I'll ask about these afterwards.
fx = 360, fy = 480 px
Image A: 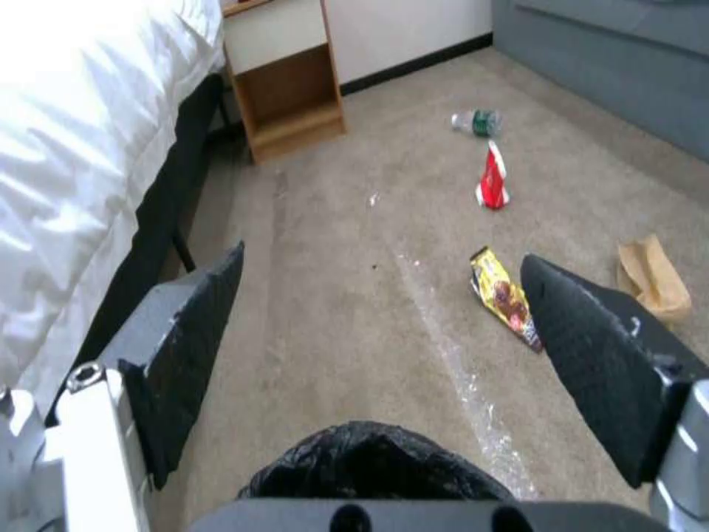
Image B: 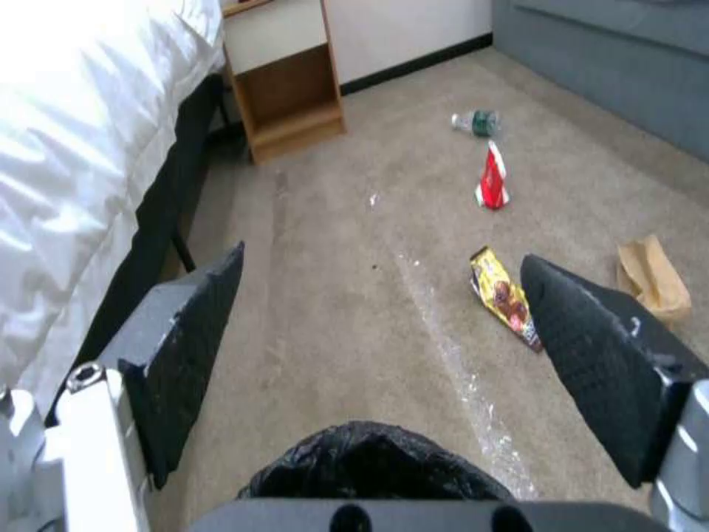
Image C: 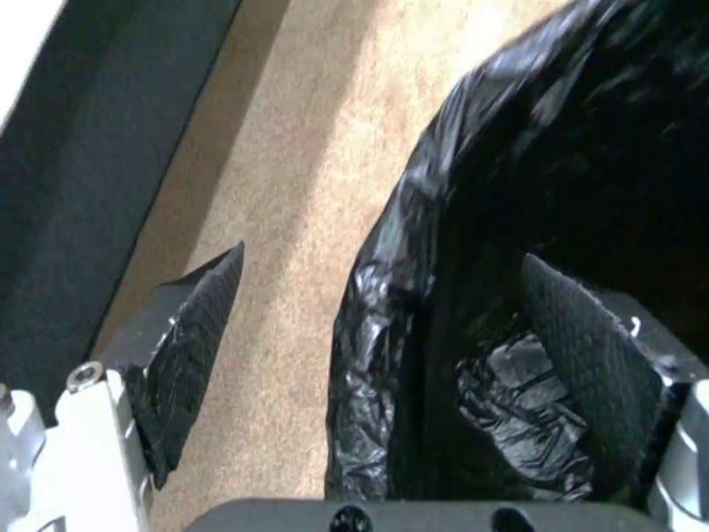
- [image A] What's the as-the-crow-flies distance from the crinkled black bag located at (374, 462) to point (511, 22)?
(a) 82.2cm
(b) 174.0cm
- b
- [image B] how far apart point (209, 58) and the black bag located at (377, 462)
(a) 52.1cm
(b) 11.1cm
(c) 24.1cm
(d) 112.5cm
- d
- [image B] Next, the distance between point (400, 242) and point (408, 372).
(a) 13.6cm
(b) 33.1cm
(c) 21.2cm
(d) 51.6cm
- b
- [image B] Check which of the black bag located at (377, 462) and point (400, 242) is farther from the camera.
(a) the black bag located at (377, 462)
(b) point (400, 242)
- b
